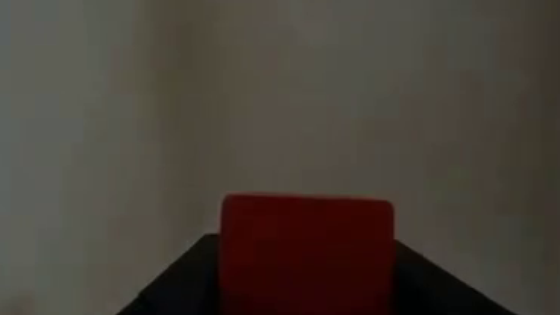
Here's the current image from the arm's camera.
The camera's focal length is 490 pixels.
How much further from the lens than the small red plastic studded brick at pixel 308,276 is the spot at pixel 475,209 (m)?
~0.082 metres

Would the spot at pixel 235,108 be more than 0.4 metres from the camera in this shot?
nope

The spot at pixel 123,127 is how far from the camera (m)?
~0.186 metres

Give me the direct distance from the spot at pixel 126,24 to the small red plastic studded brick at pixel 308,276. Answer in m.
~0.137 metres

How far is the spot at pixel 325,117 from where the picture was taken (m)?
~0.171 metres

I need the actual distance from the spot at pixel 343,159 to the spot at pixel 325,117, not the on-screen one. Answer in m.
~0.016 metres

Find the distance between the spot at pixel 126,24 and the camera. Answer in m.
~0.183 metres

